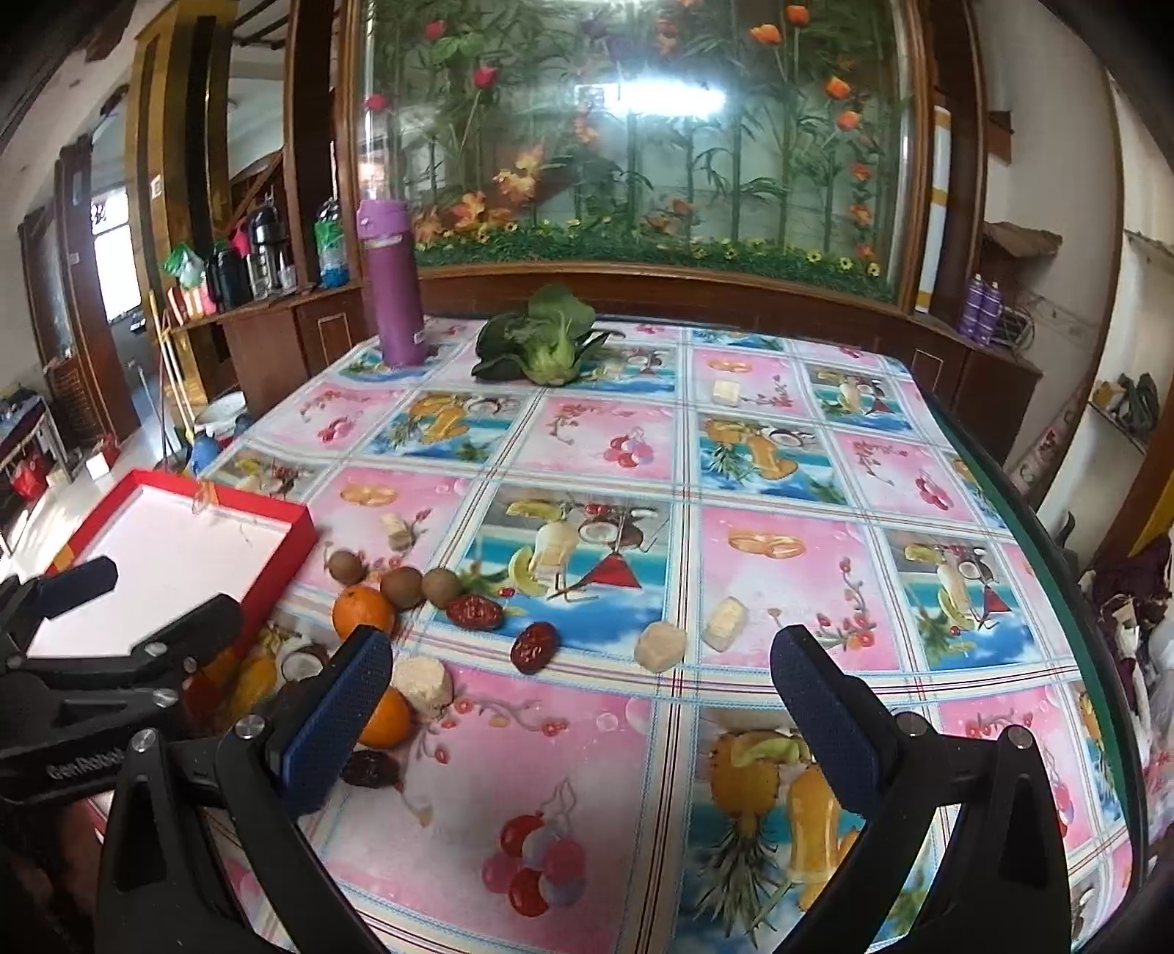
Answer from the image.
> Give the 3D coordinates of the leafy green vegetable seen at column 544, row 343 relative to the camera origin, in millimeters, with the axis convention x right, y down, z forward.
(-38, -154, 435)
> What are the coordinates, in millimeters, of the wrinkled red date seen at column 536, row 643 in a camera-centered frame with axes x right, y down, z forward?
(-22, 71, 209)
